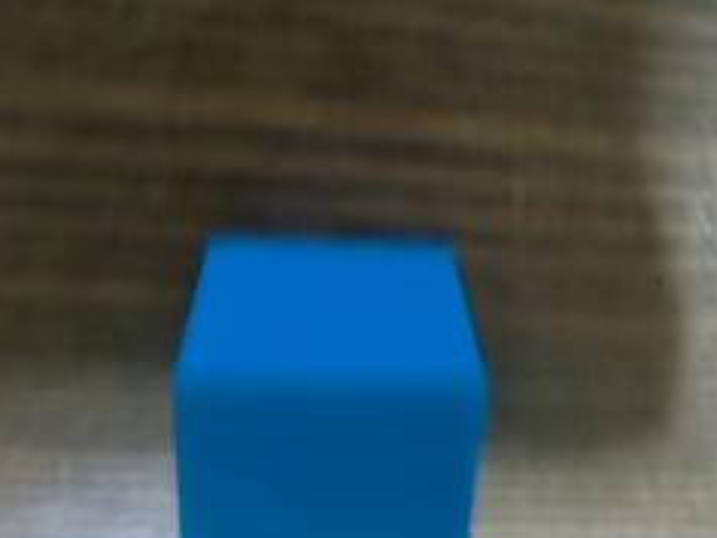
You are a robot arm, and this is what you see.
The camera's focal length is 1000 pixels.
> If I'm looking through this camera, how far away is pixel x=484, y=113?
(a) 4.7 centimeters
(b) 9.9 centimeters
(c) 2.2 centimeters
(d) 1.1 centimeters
(b)
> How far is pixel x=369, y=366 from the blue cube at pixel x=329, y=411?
0.5 centimeters
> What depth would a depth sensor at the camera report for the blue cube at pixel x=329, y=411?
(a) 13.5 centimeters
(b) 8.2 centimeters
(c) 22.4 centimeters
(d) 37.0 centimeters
(b)
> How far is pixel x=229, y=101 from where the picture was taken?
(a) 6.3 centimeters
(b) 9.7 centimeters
(b)
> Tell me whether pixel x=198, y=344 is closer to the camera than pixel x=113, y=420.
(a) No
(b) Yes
(b)
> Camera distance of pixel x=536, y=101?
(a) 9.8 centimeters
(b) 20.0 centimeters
(a)
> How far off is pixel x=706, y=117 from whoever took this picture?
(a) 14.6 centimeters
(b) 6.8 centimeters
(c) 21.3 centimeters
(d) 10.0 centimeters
(d)
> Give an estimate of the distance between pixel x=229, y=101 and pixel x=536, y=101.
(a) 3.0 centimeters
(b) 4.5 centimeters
(a)
